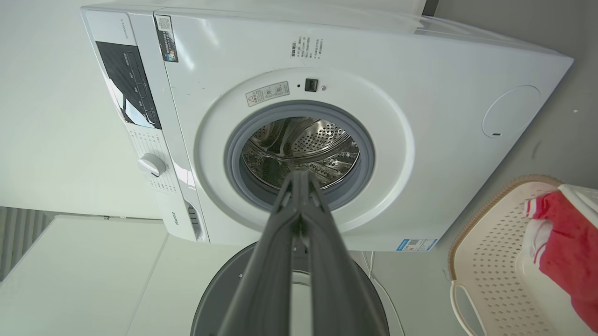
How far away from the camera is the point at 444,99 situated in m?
0.413

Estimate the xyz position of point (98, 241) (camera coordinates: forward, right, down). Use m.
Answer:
(1.248, -1.094, 0.421)

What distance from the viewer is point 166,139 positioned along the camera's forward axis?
1.513 feet

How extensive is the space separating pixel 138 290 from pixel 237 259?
82.5 cm

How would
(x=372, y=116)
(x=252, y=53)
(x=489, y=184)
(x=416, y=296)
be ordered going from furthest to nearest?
1. (x=416, y=296)
2. (x=489, y=184)
3. (x=372, y=116)
4. (x=252, y=53)

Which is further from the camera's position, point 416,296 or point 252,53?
point 416,296

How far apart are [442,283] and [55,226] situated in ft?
6.483

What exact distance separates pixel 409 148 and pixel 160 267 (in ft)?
4.141

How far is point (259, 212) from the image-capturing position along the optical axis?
0.628 meters

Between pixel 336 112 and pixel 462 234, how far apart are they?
0.362 meters

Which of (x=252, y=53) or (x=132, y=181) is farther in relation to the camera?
(x=132, y=181)

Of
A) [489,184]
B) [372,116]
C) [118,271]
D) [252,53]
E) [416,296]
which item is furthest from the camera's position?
[118,271]

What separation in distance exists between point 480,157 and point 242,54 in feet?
1.763

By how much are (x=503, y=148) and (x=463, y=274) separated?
11.33 inches

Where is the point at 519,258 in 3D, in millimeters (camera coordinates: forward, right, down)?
(473, 481, 200)

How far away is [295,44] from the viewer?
0.353 meters

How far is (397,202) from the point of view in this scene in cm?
58.3

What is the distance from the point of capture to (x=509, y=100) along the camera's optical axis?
1.376ft

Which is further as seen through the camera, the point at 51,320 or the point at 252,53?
the point at 51,320

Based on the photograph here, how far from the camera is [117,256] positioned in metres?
1.187

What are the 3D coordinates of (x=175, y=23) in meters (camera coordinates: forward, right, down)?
(0.333, -0.176, -0.209)

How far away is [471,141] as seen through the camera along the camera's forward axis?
47.5cm

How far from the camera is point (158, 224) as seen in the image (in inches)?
53.24
